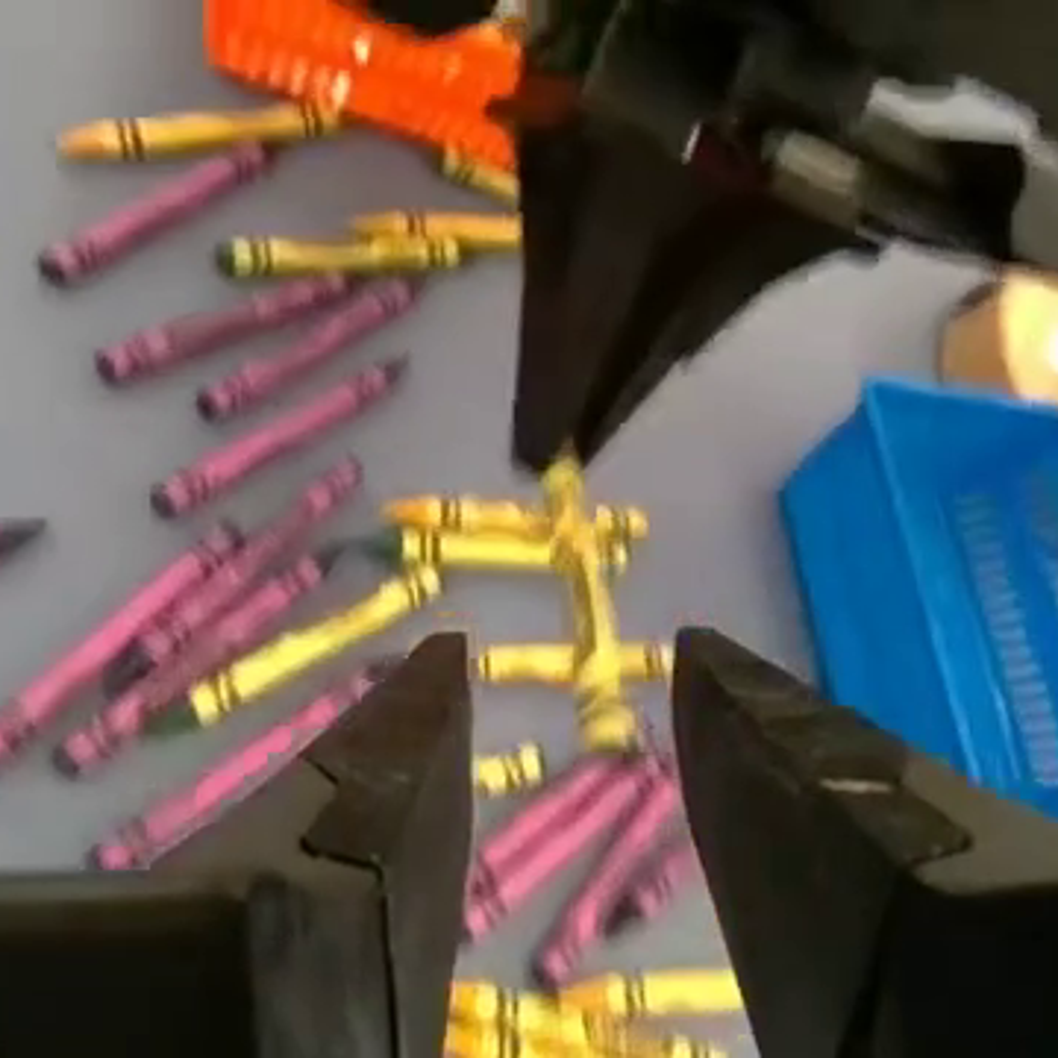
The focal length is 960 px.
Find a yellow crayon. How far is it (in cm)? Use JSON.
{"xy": [168, 133], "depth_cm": 28.4}
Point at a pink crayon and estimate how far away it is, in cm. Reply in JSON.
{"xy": [189, 192], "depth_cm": 28.2}
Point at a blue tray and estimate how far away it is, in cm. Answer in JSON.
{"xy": [971, 606], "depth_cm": 38.1}
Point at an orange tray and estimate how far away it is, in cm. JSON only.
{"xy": [292, 45], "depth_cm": 29.7}
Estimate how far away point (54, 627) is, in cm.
23.1
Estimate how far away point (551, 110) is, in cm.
17.8
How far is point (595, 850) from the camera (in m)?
0.275
